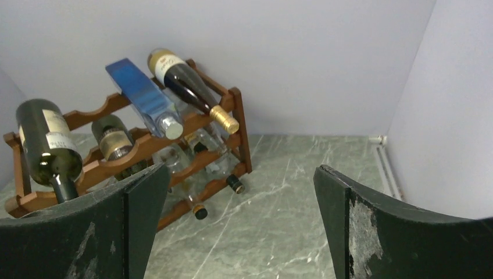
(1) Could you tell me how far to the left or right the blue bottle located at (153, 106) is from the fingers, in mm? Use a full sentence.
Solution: The lateral shift required before the jaws line up with the blue bottle located at (153, 106) is 172 mm to the left.
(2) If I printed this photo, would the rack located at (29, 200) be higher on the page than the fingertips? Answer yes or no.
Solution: No.
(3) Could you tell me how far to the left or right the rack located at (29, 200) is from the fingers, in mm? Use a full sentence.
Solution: The lateral shift required before the jaws line up with the rack located at (29, 200) is 333 mm to the left.
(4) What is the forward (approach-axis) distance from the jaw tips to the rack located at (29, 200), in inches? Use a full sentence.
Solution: In the pointing direction, the distance still to close between the jaws and the rack located at (29, 200) is 3.5 in.
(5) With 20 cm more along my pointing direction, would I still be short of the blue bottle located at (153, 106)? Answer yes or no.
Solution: Yes
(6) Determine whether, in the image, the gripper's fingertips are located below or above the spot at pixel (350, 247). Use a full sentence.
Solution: In the image, the gripper's fingertips are above the spot at pixel (350, 247).
